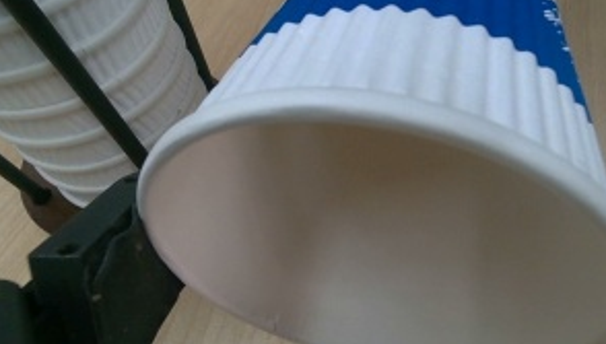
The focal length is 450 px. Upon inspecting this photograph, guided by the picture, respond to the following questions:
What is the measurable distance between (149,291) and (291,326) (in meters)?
0.031

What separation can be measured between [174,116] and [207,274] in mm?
104

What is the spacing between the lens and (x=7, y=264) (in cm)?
20.6

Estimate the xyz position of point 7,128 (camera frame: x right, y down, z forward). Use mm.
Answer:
(-100, -14, 160)

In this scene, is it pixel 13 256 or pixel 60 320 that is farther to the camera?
pixel 13 256

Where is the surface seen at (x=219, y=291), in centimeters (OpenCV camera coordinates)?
(-1.7, 2.5, 9.2)

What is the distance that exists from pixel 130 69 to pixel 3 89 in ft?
0.121

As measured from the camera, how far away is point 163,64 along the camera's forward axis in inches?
6.66

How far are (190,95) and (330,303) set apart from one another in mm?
122

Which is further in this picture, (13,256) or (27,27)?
(13,256)

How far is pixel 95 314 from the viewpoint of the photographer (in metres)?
0.072

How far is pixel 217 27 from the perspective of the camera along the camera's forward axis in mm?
284

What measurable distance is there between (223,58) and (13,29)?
0.145 m

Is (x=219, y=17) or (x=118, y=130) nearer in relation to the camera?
(x=118, y=130)

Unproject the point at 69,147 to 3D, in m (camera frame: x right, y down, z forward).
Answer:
(-0.082, -0.008, 0.164)

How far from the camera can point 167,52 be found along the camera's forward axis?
17.1cm

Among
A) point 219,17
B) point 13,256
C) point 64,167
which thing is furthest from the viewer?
point 219,17

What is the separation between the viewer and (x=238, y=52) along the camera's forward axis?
267mm

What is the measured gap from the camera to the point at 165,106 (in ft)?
0.575

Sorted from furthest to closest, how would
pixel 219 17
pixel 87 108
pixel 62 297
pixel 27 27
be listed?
pixel 219 17 → pixel 87 108 → pixel 27 27 → pixel 62 297

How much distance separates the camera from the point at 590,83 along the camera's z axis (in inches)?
8.43

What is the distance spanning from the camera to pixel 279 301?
0.097 metres

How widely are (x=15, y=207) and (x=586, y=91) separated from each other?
11.18 inches
